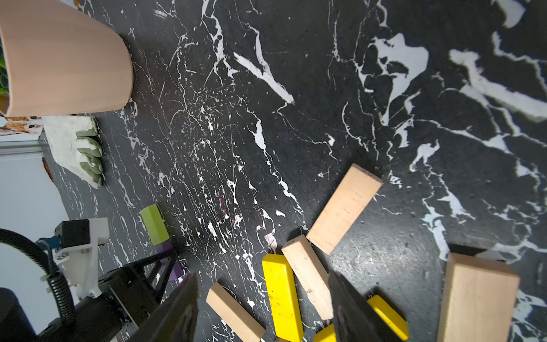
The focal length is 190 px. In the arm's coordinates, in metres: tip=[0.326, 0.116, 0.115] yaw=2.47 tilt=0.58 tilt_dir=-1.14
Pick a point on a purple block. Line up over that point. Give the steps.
Purple block: pixel (177, 272)
Where the gripper would land: (317, 215)
Gap right in the picture ~ -0.218 m
Gap up in the picture ~ -0.142 m
Picture right, in the arm's axes = (cos(yaw), sin(yaw)) = (cos(2.47), sin(2.47)) = (-0.783, 0.622)
Picture up, in the arm's axes = (-sin(yaw), cos(yaw)) = (-0.622, -0.783)
Move = gap right * picture right + gap up * picture up = -0.218 * (-0.783, 0.622) + (-0.142) * (-0.622, -0.783) = (0.259, -0.024) m
Target = tip + move = (0.326, 0.116) + (0.259, -0.024) = (0.585, 0.092) m
Length of the move = sqrt(0.259**2 + (-0.024)**2) = 0.260 m
Lined up already (within 0.02 m)? 0.260 >= 0.02, so no
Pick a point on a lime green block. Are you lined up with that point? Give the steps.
Lime green block: pixel (151, 215)
Where the gripper would land: (317, 215)
Gap right in the picture ~ -0.264 m
Gap up in the picture ~ -0.059 m
Picture right, in the arm's axes = (cos(yaw), sin(yaw)) = (cos(2.47), sin(2.47)) = (-0.783, 0.622)
Picture up, in the arm's axes = (-sin(yaw), cos(yaw)) = (-0.622, -0.783)
Move = gap right * picture right + gap up * picture up = -0.264 * (-0.783, 0.622) + (-0.059) * (-0.622, -0.783) = (0.243, -0.118) m
Target = tip + move = (0.326, 0.116) + (0.243, -0.118) = (0.569, -0.002) m
Length of the move = sqrt(0.243**2 + (-0.118)**2) = 0.270 m
Lined up (within 0.02 m)? 0.270 >= 0.02, so no
